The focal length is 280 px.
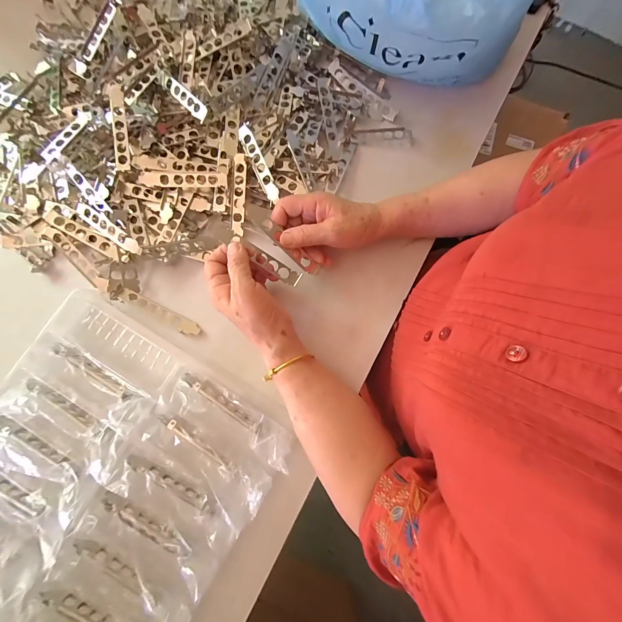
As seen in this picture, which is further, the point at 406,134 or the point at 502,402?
the point at 406,134

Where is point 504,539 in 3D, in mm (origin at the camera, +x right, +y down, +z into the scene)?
(119, 141, 173)

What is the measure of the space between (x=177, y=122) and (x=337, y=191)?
0.817 feet

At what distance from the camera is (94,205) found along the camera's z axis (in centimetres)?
37.3

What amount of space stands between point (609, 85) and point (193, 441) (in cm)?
245.0

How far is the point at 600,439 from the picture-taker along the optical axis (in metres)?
0.151

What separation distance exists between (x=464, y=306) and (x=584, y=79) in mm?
2159

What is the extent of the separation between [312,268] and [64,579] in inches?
17.06

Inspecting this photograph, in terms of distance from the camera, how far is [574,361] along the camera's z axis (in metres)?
0.176

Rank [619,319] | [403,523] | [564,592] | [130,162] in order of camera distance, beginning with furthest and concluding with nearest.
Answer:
[130,162] > [403,523] > [619,319] > [564,592]

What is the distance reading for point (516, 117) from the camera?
866 millimetres

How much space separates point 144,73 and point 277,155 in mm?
228

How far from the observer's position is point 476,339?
0.222 metres

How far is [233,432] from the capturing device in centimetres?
34.1

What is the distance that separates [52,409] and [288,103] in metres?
0.507

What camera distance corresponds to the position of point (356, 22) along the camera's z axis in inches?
13.52

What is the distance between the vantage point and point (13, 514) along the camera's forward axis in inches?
12.34

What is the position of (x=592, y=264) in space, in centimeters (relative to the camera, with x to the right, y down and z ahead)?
(17.9, -3.0, 17.9)

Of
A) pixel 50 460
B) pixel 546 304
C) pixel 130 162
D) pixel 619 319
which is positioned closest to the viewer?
pixel 619 319

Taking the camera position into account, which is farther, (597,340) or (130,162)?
(130,162)

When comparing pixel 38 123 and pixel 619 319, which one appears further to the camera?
pixel 38 123

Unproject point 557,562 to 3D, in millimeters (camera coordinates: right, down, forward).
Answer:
(130, 133, 148)

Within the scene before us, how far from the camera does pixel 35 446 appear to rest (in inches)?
13.28
